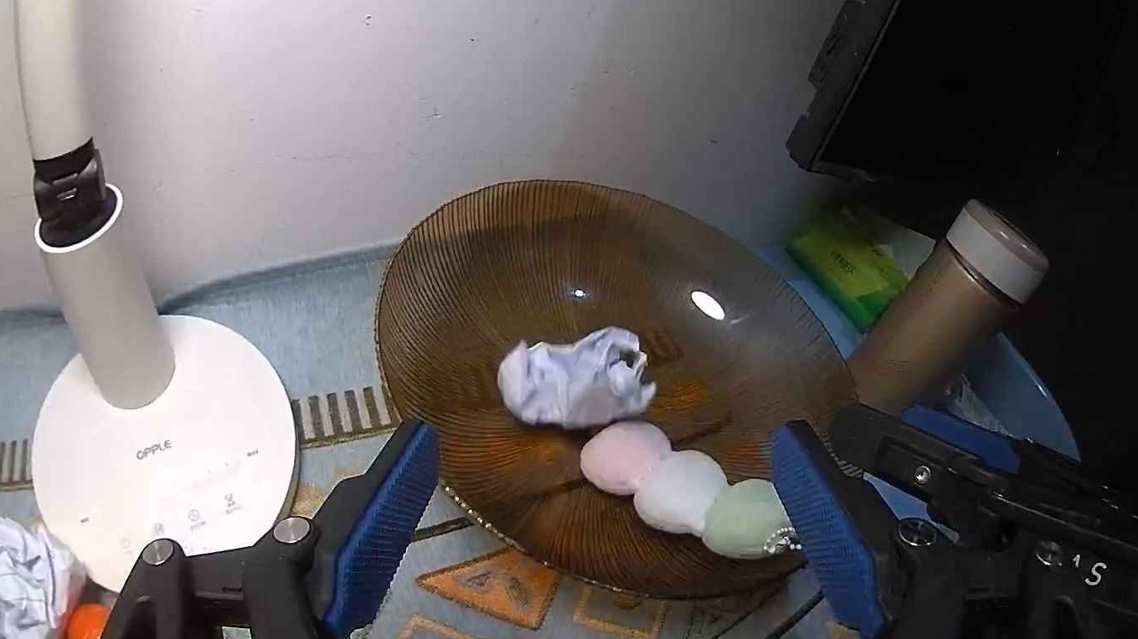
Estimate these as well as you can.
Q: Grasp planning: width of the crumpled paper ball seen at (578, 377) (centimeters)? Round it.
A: 5 centimeters
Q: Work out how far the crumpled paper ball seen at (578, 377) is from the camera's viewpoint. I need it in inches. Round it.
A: 10 inches
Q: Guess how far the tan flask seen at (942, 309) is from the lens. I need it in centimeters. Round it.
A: 26 centimeters
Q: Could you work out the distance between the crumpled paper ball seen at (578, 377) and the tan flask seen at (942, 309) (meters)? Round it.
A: 0.22 meters
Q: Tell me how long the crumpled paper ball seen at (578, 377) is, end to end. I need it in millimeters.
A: 77 millimeters
